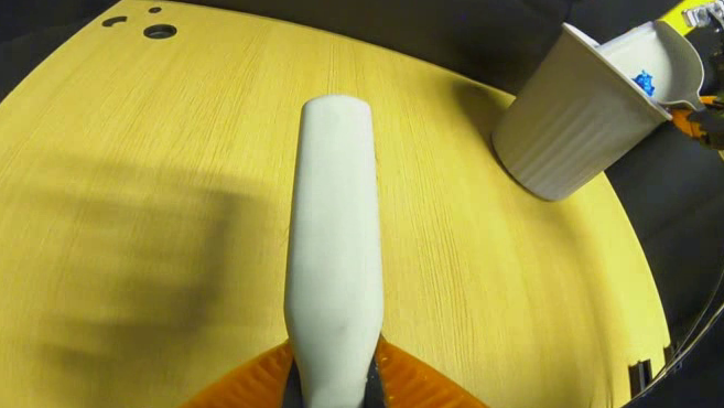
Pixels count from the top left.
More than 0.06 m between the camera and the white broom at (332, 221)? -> yep
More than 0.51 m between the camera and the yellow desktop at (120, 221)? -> nope
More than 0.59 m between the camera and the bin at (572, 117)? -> nope
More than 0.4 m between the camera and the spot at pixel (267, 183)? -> nope
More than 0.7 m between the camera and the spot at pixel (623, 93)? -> nope
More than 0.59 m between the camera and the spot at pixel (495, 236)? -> nope
